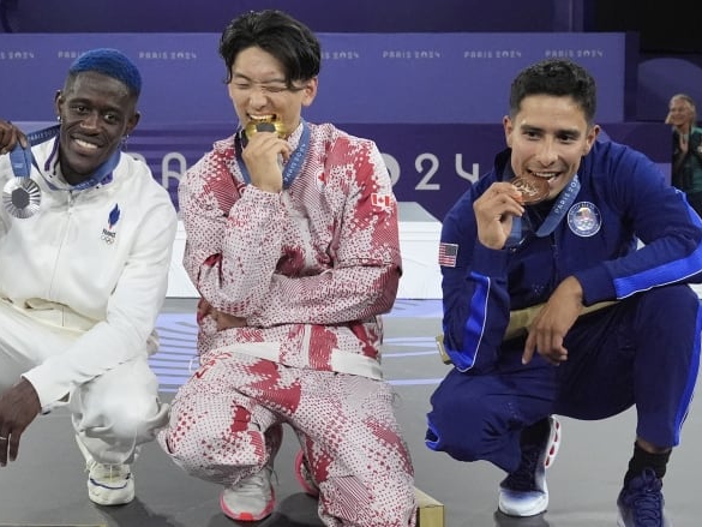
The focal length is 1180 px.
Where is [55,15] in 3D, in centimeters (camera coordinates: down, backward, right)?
(-203, -955, -241)

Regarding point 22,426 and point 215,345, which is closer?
point 22,426

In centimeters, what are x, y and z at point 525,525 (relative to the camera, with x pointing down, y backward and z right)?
(55, -249, 37)

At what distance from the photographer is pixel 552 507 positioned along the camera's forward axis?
2615 millimetres

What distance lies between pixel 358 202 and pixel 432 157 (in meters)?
4.80

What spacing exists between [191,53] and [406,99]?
1.54m

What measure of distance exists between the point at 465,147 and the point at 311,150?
475 cm

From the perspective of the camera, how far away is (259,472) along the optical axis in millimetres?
2516

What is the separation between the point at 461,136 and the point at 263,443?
5066 millimetres

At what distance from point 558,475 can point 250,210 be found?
1.02 m

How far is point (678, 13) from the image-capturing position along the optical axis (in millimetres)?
9306

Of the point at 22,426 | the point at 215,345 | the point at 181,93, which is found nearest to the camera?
the point at 22,426

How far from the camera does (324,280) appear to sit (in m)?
2.60

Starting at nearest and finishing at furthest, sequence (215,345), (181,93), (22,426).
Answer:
(22,426)
(215,345)
(181,93)

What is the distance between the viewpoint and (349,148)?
8.82 feet

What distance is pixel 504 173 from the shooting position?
255 cm

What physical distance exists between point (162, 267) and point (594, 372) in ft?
3.19

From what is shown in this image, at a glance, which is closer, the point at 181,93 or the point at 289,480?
the point at 289,480

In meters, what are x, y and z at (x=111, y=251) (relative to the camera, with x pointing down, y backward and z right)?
(-0.03, -2.61, -0.53)

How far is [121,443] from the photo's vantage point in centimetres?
250

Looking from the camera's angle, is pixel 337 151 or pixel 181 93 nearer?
pixel 337 151

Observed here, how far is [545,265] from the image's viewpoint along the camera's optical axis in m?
2.57

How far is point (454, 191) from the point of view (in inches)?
292
